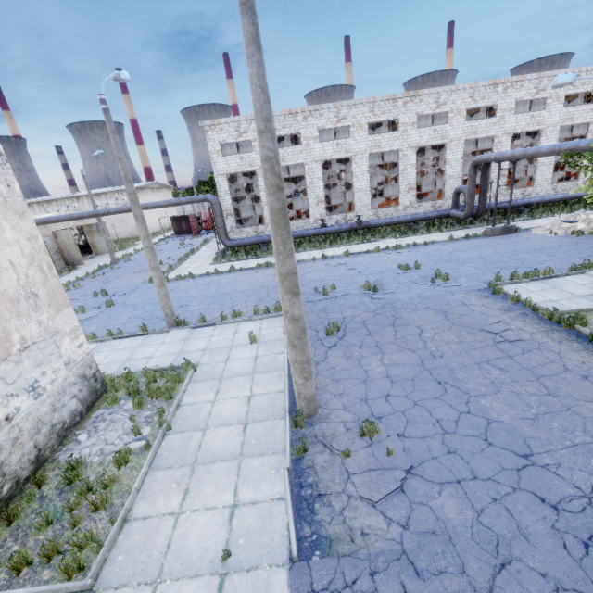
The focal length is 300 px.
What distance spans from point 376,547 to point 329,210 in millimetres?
32496

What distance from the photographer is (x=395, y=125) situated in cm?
4031

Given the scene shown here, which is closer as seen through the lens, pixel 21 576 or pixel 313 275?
pixel 21 576

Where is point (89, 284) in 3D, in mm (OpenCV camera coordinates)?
(-16282, -911, 23312)

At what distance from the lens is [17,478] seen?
20.5 ft

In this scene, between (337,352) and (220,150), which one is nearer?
(337,352)

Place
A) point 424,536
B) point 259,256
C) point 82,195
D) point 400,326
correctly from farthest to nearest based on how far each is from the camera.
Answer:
point 82,195, point 259,256, point 400,326, point 424,536

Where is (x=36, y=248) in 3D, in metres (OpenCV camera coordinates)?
(-6.59, -1.21, 7.52)

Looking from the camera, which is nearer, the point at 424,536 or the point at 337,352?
the point at 424,536

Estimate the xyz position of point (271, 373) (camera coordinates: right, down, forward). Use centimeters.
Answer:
(-78, 236, 903)

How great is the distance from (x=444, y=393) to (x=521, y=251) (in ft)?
46.0

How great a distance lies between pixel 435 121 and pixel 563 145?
34.6 meters

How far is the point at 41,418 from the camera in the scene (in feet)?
23.0

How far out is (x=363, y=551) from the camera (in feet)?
14.7

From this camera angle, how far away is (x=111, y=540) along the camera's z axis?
5.02 meters

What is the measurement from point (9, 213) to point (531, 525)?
38.9 ft

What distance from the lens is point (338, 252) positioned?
22.3m

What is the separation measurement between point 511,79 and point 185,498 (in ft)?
122

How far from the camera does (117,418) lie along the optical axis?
7680mm

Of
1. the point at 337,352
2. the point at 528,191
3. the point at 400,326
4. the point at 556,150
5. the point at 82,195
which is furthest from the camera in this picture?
the point at 82,195

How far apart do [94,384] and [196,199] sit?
1883 centimetres

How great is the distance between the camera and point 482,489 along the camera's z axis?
16.7 feet

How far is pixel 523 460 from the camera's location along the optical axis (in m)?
5.47
